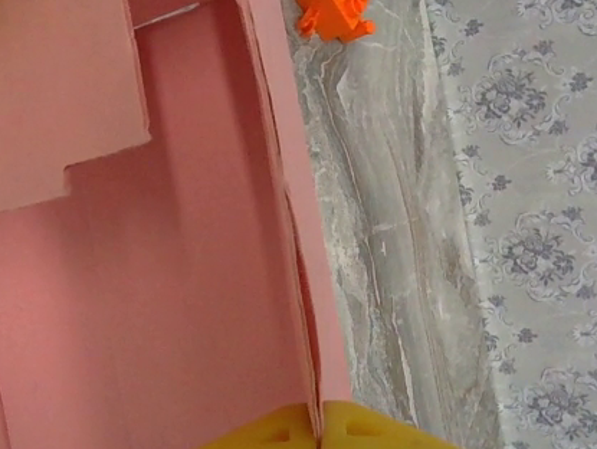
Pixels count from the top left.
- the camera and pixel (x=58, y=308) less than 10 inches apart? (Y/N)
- Y.
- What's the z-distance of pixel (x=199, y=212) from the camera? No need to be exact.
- Looks like 11 centimeters.
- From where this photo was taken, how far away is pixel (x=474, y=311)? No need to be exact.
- Approximately 38 centimeters.
